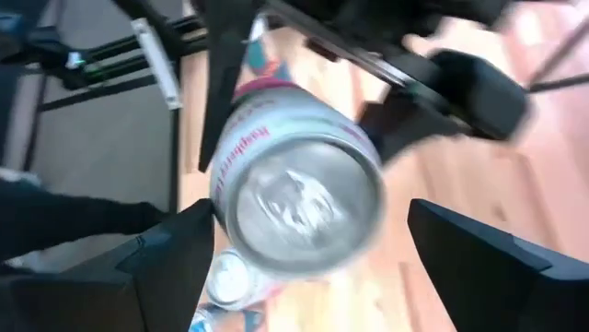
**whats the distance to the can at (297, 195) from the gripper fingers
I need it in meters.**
About 0.019 m

